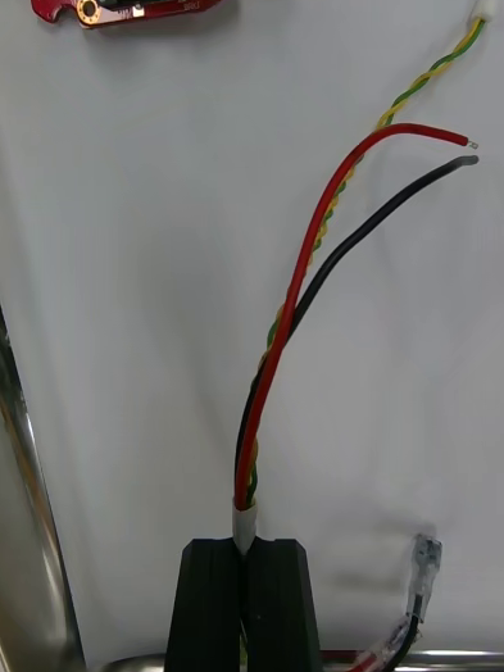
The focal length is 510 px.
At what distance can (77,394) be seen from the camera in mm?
151

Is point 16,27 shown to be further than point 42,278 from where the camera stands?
No

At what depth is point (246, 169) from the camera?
123mm

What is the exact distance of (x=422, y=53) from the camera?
111 mm

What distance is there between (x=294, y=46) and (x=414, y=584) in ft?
0.527

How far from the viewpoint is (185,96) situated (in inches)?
4.65

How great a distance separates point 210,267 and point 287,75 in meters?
0.050

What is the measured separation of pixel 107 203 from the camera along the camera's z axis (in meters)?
0.129

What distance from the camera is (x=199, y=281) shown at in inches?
5.31

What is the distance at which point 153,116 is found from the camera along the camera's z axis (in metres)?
0.120

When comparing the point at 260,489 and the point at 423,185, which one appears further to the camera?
the point at 260,489

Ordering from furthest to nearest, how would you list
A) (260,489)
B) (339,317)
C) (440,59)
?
(260,489), (339,317), (440,59)

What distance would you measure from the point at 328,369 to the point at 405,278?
1.27 inches

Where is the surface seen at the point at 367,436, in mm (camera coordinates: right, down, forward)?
(33, 29, 148)

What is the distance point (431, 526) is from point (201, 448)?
0.242ft

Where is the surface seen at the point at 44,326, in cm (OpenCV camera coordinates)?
(-5.9, -0.3, 14.3)

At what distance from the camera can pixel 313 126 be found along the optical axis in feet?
0.388

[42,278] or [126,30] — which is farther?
[42,278]

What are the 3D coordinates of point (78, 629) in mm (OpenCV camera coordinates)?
(-61, 103, 182)

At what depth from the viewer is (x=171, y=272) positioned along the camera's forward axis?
13.4cm

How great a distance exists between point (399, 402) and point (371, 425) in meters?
0.011

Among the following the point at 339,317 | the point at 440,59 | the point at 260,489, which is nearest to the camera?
the point at 440,59

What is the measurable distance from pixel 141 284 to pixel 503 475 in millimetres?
117
